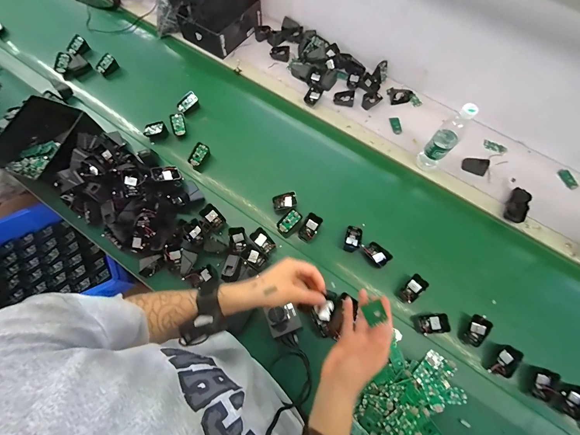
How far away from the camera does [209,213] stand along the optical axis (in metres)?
0.755

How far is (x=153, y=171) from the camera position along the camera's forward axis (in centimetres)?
75.9

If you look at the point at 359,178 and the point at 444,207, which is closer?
the point at 444,207

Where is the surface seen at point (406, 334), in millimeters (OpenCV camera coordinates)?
(284, 287, 684)

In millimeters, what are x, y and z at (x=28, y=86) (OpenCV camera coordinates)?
(-889, -444, 947)

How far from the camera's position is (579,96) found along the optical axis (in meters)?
0.761

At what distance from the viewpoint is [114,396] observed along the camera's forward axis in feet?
0.735

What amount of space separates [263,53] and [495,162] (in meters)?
0.858

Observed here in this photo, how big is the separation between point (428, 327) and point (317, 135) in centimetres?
69.1

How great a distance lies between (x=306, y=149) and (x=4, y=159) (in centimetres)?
91.0

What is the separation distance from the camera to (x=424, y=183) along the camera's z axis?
2.942 ft

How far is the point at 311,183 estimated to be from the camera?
41.57 inches

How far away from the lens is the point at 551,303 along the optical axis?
2.205 feet

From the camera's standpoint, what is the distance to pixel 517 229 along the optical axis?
774 millimetres

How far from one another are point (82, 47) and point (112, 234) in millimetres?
752

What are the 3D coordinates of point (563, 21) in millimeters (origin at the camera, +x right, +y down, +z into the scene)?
(693, -496, 709)

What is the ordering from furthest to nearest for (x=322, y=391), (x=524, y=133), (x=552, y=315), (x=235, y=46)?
(x=235, y=46) > (x=524, y=133) > (x=552, y=315) > (x=322, y=391)

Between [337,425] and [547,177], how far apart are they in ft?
3.128

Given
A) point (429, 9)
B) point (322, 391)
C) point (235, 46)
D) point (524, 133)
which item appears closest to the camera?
point (322, 391)

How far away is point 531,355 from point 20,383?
0.895 m

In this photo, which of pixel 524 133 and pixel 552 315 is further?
pixel 524 133

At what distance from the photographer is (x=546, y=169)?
86.3cm
